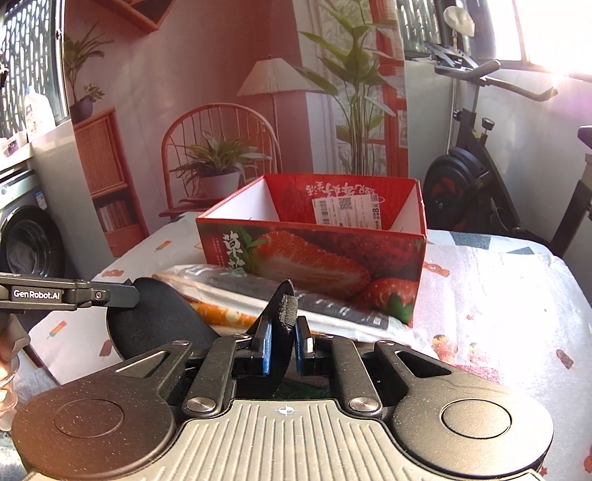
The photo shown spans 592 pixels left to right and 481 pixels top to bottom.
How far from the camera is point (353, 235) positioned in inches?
11.85

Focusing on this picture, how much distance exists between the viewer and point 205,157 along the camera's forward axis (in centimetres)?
89.6

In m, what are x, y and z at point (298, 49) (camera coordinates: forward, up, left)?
(0.731, 0.701, -0.053)

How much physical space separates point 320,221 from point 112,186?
2.667 feet

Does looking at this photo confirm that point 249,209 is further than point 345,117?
No

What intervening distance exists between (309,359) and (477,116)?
1206 mm

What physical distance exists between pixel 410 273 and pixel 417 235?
0.048 metres

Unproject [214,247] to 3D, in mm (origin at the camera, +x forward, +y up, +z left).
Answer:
(401, 17, 100)

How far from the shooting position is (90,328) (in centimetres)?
39.6

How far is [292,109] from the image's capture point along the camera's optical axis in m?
0.846

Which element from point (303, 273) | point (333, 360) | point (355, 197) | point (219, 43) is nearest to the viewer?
point (333, 360)

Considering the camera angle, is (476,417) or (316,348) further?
(316,348)

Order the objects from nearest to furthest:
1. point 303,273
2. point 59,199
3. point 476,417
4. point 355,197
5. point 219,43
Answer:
point 476,417 → point 303,273 → point 355,197 → point 219,43 → point 59,199

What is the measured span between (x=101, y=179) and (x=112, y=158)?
0.320 ft

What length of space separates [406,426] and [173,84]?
1012 mm

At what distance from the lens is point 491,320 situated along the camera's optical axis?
0.302m

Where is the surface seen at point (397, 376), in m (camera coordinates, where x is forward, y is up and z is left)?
(0.067, -0.033, -0.032)

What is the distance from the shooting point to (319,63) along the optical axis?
764 millimetres

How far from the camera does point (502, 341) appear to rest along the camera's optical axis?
10.50 inches

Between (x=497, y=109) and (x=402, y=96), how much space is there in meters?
0.575

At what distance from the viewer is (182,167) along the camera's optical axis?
90.3 centimetres

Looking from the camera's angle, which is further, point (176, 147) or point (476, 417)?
point (176, 147)

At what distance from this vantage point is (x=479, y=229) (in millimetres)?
930
